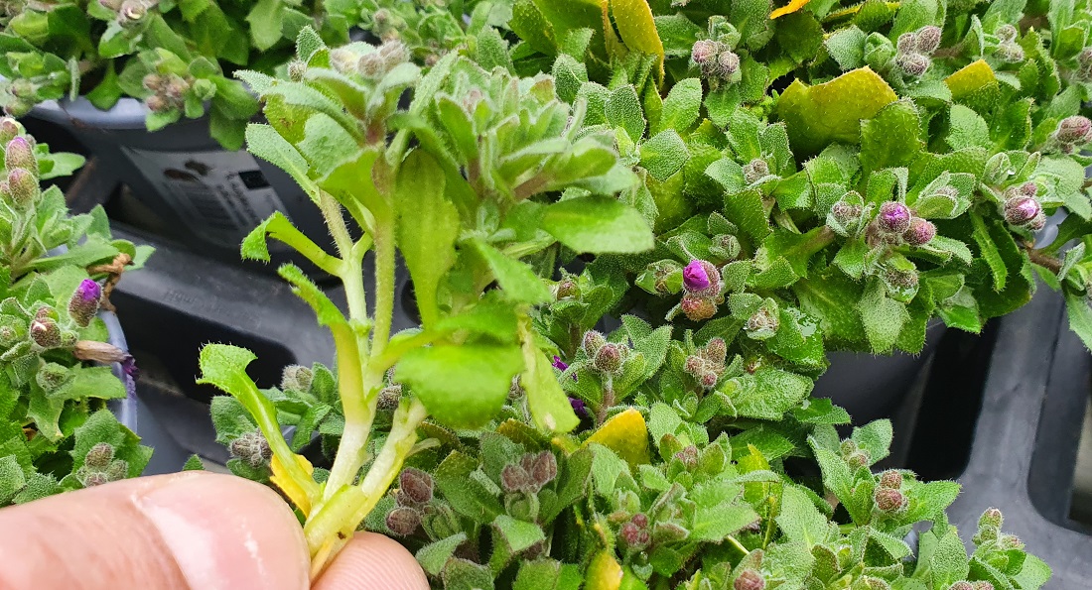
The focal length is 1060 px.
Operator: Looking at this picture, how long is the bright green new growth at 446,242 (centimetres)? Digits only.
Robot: 7.2
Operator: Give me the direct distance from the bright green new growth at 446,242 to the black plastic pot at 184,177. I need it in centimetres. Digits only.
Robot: 20.2
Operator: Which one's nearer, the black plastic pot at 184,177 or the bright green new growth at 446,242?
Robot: bright green new growth
